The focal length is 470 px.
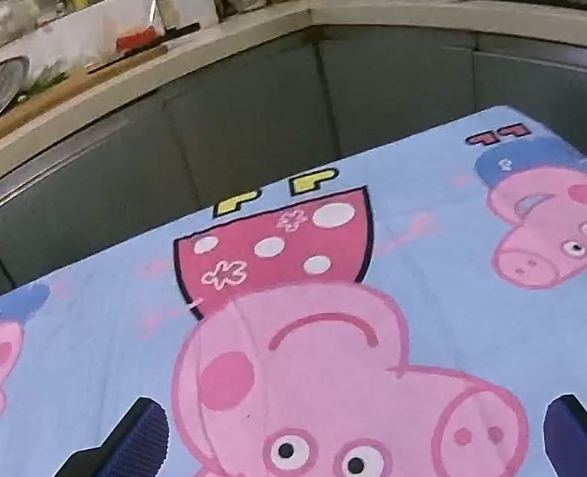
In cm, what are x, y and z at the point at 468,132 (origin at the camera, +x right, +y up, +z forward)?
(20.6, 13.0, 51.8)

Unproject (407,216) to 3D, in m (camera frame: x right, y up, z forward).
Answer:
(0.105, 0.021, 0.420)

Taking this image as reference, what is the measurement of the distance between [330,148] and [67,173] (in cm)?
64.0

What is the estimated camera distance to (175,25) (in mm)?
1053

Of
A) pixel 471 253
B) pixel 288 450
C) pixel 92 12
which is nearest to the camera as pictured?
pixel 288 450

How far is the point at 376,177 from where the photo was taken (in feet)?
1.589

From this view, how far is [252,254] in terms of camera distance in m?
0.430

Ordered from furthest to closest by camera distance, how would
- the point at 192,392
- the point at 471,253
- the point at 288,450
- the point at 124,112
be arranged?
the point at 124,112 → the point at 471,253 → the point at 192,392 → the point at 288,450

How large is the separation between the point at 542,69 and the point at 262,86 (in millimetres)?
561

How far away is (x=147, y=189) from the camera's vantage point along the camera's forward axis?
83.9cm

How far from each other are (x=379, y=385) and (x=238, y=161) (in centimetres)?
74.3

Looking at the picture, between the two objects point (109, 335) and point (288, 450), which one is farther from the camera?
point (109, 335)

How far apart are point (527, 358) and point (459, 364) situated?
47 mm

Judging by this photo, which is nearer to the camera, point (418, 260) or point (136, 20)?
point (418, 260)

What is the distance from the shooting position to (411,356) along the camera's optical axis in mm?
300

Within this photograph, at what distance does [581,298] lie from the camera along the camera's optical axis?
0.976 feet

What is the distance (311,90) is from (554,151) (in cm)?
68.3

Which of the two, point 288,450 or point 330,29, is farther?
point 330,29

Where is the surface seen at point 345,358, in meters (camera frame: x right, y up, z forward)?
(0.035, -0.083, 0.312)

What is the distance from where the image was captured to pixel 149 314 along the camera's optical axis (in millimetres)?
398

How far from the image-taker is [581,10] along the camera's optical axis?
1.841 ft

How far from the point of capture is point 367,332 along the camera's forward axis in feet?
1.066
